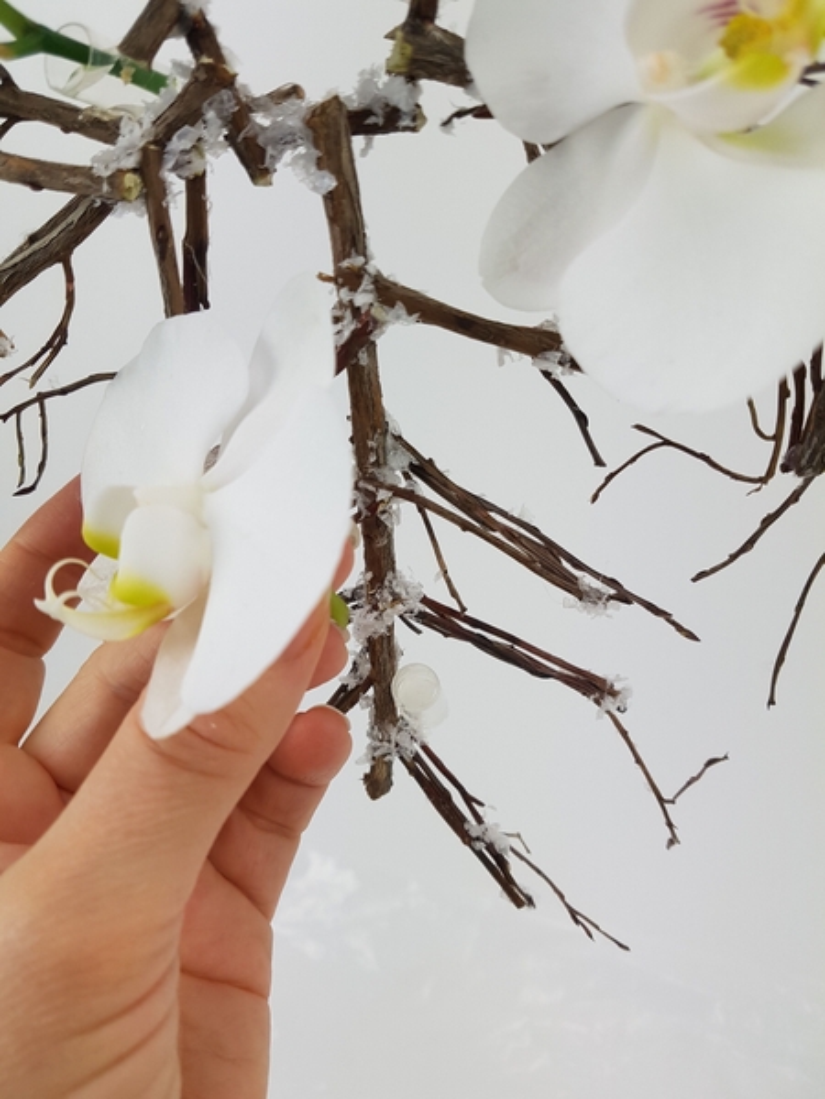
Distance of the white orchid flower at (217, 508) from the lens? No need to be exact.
24 centimeters.
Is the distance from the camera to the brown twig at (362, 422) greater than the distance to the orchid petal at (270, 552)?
Yes.
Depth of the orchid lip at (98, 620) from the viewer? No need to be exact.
24 centimeters.
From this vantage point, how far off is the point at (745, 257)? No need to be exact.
22 centimeters.
